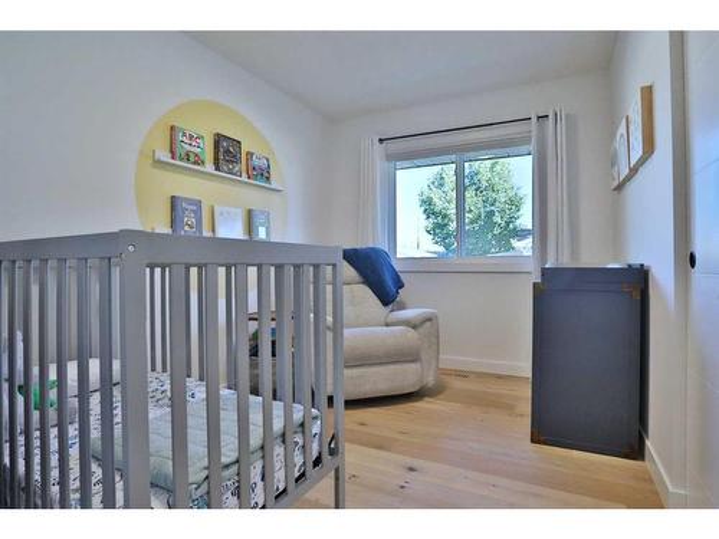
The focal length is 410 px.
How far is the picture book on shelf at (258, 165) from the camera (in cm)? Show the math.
Endpoints: (259, 152), (259, 182)
Actual size ≈ 21.5 cm
Apparent size = 182 − 152 = 30 px
Depth = focal length × actual size ÷ apparent size = 410 × 21.5 ÷ 30 = 293.8 cm
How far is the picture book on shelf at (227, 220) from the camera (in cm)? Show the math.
Endpoints: (229, 206), (229, 238)
Actual size ≈ 20.6 cm
Apparent size = 238 − 206 = 32 px
Depth = focal length × actual size ÷ apparent size = 410 × 20.6 ÷ 32 = 263.9 cm
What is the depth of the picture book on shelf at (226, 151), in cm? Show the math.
Endpoints: (228, 135), (228, 174)
Actual size ≈ 25.3 cm
Apparent size = 174 − 135 = 39 px
Depth = focal length × actual size ÷ apparent size = 410 × 25.3 ÷ 39 = 266.0 cm
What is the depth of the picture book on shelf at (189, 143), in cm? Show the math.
Endpoints: (170, 125), (204, 165)
Actual size ≈ 30.5 cm
Apparent size = √((204 − 170)² + (165 − 125)²) = 52 px
Depth = focal length × actual size ÷ apparent size = 410 × 30.5 ÷ 52 = 240.5 cm
